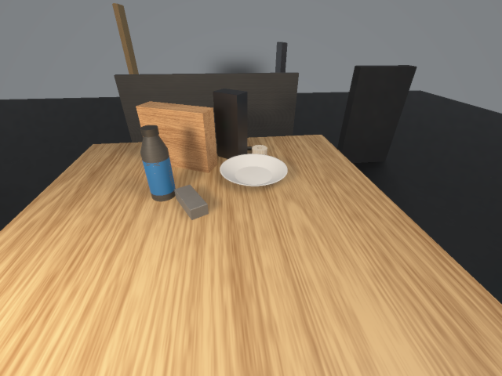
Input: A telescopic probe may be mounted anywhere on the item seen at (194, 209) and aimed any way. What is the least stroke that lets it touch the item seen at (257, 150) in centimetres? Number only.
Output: 23.0
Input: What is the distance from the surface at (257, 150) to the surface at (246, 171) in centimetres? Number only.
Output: 10.0
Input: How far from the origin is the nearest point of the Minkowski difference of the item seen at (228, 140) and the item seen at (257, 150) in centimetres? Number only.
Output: 1.4
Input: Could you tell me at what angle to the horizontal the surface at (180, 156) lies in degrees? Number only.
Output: 90
